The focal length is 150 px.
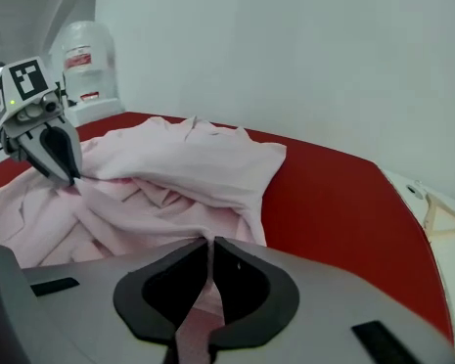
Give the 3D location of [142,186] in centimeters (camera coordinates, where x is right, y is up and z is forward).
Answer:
(-12.2, -0.8, 19.2)

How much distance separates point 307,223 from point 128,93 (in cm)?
95.1

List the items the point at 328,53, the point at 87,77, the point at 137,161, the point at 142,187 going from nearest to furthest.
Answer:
the point at 142,187, the point at 137,161, the point at 328,53, the point at 87,77

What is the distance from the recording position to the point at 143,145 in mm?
298

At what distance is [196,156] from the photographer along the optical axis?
26.6 centimetres

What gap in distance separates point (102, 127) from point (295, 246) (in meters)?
0.708

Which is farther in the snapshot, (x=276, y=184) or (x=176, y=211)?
(x=276, y=184)

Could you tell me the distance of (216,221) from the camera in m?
0.166

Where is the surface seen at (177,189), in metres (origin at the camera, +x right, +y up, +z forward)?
(-0.064, -0.010, 0.185)

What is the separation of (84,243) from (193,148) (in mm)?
242

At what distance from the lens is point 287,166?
299mm

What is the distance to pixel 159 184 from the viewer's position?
0.626ft

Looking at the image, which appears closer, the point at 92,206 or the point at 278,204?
the point at 92,206

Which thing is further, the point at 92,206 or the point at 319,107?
the point at 319,107

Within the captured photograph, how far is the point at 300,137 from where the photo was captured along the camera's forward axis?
0.450m

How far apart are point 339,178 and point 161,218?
336 mm

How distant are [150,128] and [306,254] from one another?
0.468m

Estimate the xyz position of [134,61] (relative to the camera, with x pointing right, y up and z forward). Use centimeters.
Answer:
(-45.5, 59.7, 51.0)

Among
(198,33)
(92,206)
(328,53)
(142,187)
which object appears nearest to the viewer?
(92,206)

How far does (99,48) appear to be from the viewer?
409 mm

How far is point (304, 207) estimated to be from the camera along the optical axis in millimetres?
206

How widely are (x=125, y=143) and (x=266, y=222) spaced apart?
0.343 meters

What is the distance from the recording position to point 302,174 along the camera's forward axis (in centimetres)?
27.9
